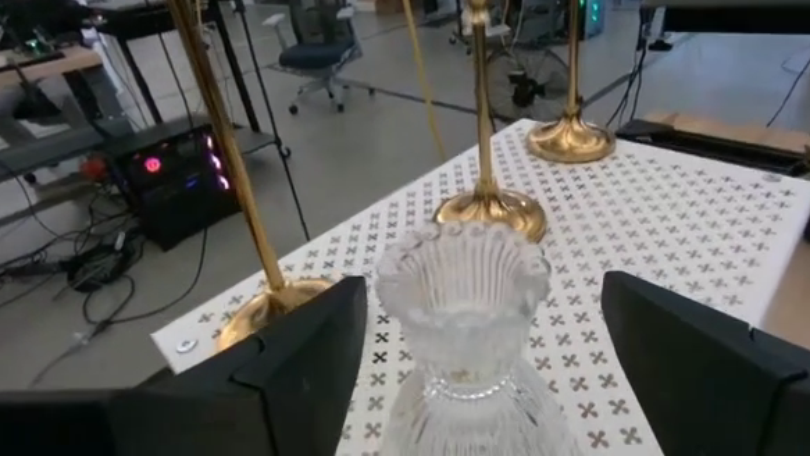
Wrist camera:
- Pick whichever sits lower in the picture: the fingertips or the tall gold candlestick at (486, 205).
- The fingertips
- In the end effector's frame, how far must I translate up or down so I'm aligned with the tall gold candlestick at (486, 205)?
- 3 centimeters down
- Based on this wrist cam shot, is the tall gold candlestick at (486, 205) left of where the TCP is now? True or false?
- False
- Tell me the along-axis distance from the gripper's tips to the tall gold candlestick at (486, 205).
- 14 centimeters
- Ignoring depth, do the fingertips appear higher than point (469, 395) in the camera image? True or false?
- True
